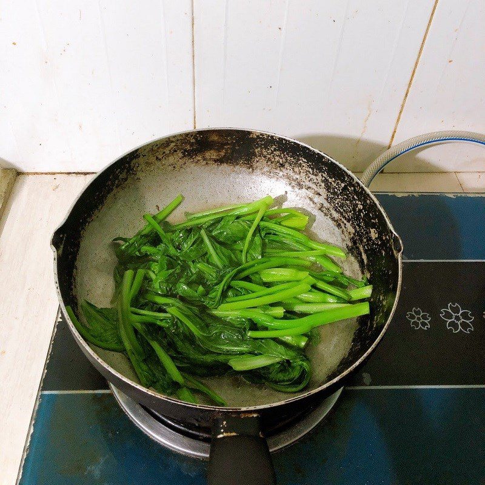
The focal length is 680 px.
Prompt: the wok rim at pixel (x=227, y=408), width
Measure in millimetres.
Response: about 298 millimetres

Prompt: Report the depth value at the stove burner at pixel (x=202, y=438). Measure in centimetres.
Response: about 67.9 centimetres

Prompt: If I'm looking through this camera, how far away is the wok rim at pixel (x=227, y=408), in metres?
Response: about 0.567 metres

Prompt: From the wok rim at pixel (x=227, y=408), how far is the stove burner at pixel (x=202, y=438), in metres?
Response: about 0.129 metres

